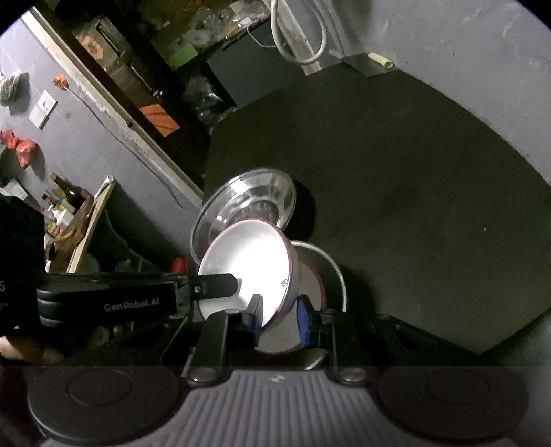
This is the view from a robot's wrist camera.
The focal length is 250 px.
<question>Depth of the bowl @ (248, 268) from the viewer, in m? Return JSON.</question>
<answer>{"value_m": 0.182}</answer>
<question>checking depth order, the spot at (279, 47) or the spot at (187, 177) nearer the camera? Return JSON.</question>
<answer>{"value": "spot at (279, 47)"}</answer>
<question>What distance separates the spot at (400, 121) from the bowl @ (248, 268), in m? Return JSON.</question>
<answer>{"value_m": 0.325}</answer>
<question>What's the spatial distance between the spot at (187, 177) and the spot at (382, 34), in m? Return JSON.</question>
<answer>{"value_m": 0.990}</answer>
